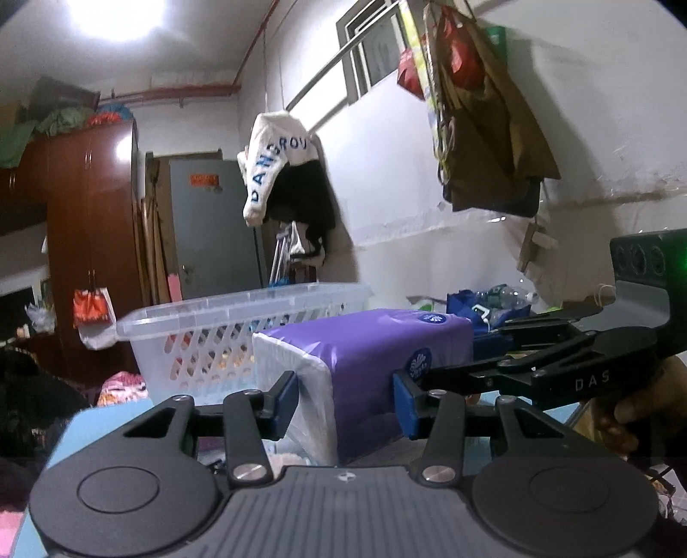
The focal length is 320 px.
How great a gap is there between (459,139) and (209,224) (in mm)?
2523

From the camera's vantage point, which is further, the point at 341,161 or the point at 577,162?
the point at 341,161

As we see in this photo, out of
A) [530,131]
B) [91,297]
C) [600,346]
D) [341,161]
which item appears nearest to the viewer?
[600,346]

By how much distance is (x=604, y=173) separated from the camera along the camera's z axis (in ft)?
1.762

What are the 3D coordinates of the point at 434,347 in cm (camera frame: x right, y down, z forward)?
(4.9, 2.3, 16.7)

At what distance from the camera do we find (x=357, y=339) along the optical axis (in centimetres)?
14.9

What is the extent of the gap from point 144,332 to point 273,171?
49.67 inches

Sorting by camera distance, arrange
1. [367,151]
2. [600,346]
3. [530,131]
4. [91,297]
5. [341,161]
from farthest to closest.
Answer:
[91,297] → [341,161] → [367,151] → [530,131] → [600,346]

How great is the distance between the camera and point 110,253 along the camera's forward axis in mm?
1940

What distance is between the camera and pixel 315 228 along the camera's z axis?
159.0cm

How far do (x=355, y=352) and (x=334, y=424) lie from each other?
0.033 meters

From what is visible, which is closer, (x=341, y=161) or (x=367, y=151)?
(x=367, y=151)

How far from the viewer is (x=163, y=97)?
235.3 cm

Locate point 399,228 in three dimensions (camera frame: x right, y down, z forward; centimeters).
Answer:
(22.0, -30.8, 123.8)

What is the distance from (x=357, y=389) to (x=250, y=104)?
3138 millimetres

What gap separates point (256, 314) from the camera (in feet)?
0.956

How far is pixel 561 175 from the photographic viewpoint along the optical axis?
64.4 cm

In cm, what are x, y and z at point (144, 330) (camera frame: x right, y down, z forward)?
(-17.4, 2.2, 24.0)

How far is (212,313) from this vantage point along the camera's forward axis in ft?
0.889

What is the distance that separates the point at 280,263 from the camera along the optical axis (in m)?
2.104

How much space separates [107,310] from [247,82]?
7.879 ft

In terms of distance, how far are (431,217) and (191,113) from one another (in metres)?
2.977

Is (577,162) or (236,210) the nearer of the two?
(577,162)
